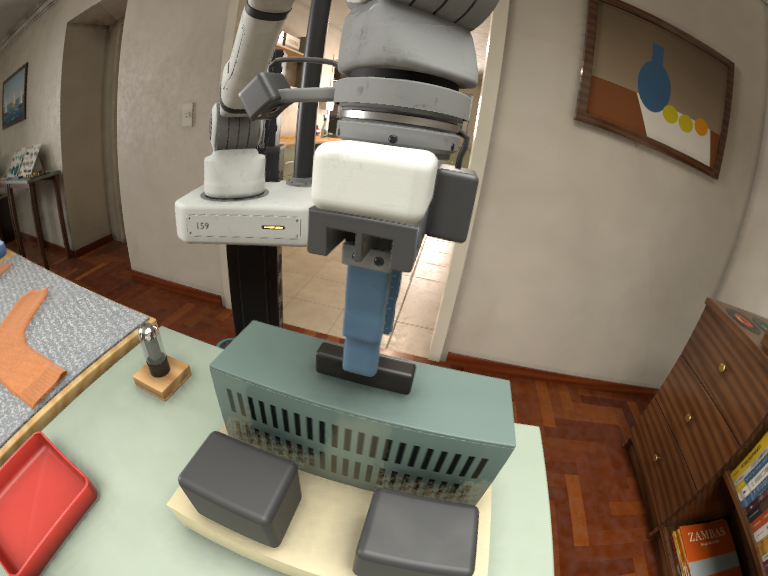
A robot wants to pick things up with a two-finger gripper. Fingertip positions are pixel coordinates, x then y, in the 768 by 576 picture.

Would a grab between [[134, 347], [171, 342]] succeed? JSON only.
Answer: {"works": true}

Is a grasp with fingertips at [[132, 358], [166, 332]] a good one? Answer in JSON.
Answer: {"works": true}

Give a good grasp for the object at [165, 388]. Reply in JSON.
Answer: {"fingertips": [[133, 347], [172, 347]]}

